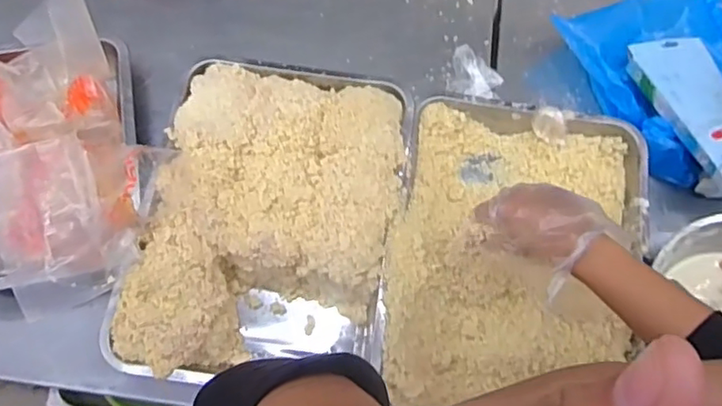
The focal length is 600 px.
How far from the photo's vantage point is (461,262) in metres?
0.657

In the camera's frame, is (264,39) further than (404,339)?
Yes

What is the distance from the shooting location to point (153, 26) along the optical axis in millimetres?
840

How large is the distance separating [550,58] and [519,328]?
37.7cm

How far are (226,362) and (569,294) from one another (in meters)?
0.370

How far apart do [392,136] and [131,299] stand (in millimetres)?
329

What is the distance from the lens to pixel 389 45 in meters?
0.813

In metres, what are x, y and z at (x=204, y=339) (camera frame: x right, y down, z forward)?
(-0.159, 0.138, 0.615)

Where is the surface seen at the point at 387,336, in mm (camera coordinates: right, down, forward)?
(27, 137, 618)

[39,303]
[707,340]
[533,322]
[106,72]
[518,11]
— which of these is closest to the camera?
[707,340]

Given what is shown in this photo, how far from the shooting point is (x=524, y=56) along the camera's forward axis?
81.3 cm

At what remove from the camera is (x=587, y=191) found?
0.719 meters

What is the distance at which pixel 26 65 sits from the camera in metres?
0.699

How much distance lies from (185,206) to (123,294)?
109mm

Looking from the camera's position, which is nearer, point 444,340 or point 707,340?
point 707,340

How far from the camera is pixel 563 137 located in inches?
28.85

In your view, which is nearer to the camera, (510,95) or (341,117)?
(341,117)

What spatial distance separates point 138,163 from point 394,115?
0.293 m

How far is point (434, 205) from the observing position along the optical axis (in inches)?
27.34

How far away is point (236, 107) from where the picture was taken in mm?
701

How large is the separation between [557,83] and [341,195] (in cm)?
34.9

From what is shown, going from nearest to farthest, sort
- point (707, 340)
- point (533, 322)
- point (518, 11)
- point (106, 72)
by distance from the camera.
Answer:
point (707, 340) → point (533, 322) → point (106, 72) → point (518, 11)

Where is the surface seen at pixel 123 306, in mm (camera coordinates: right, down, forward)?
(-240, 105, 613)
